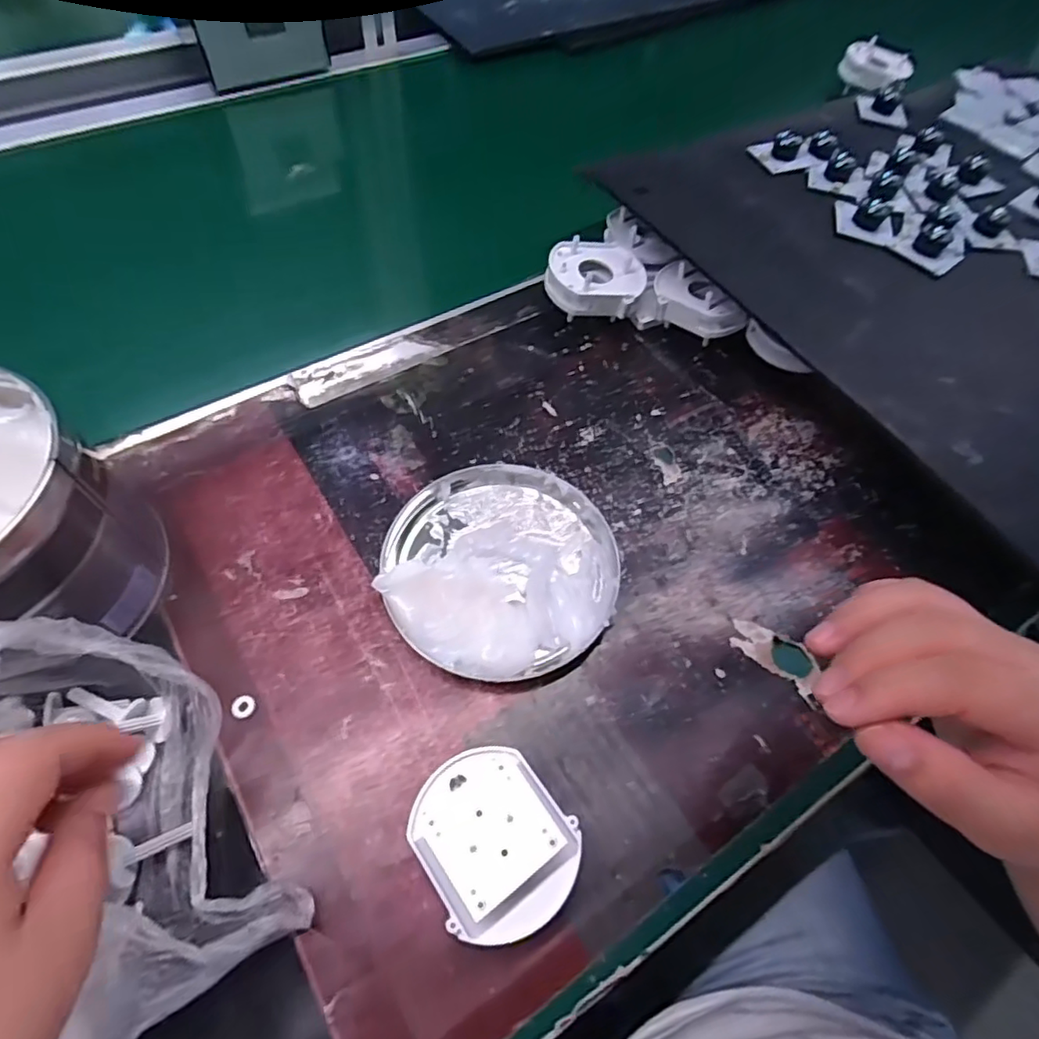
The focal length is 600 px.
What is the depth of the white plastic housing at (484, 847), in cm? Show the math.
Opposite edges: (493, 746), (493, 946)
Real size ≈ 8.4 cm
Size in pixels = 946 - 746 = 200 px
Distance = focal length × real size / size in pixels = 600 × 8.4 / 200 = 25.2 cm
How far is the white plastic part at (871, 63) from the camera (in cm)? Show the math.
Opposite edges: (837, 65), (914, 64)
Real size ≈ 8.4 cm
Size in pixels = √((914 - 837)² + (65 - 64)²) = 77 px
Distance = focal length × real size / size in pixels = 600 × 8.4 / 77 = 65.5 cm
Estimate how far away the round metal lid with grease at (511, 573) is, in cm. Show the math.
Opposite edges: (373, 580), (620, 579)
Real size ≈ 13.7 cm
Size in pixels = √((620 - 373)² + (580 - 579)²) = 247 px
Distance = focal length × real size / size in pixels = 600 × 13.7 / 247 = 33.3 cm
